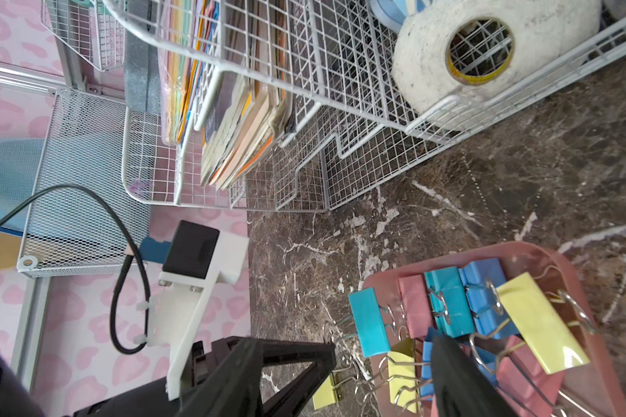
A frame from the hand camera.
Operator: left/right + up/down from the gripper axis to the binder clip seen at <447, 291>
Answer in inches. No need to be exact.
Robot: right 3, then down 3
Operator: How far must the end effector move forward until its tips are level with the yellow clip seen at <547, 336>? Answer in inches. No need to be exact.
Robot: 2
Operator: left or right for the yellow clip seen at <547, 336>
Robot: right
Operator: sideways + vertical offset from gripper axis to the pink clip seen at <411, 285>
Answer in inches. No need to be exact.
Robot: right 3, then down 4
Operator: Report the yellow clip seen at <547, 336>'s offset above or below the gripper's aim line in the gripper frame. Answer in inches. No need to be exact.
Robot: down 2
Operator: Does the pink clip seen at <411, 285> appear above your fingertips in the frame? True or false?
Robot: true
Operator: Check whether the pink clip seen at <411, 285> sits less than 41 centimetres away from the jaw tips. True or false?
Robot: true
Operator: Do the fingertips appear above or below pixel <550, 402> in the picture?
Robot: above
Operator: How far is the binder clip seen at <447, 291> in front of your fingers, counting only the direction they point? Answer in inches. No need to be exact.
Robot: 4
